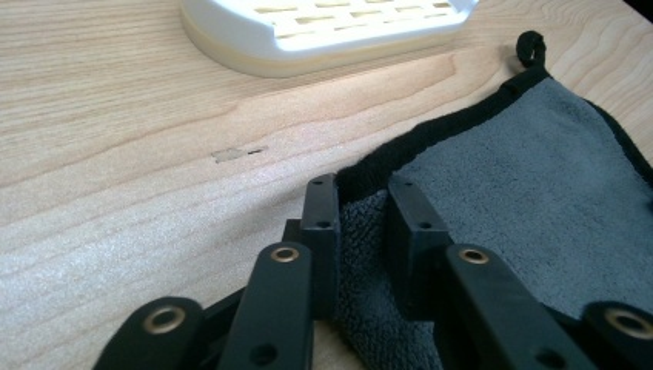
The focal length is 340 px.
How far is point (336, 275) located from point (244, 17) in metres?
0.096

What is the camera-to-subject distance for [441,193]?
0.118m

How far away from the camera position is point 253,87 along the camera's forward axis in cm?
13.6

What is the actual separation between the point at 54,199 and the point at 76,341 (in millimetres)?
39

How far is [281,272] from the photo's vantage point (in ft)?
0.208

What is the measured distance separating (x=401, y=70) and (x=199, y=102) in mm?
103

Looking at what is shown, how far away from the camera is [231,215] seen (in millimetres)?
106

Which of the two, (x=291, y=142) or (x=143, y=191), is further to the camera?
(x=291, y=142)

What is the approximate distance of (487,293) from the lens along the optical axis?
5.7 cm

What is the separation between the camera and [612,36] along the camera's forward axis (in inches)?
11.63

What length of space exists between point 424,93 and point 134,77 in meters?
0.129

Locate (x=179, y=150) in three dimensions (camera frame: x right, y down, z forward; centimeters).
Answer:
(-4.9, -1.2, 11.2)

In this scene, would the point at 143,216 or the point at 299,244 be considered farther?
the point at 143,216

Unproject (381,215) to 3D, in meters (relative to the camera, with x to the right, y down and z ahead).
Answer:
(0.015, 0.008, 0.094)

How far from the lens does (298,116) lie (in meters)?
0.135

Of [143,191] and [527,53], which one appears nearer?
[143,191]

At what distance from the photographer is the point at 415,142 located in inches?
5.25

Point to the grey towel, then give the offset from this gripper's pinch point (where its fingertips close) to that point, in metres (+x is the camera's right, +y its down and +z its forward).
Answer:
(525, 191), offset (0.073, 0.001, 0.026)
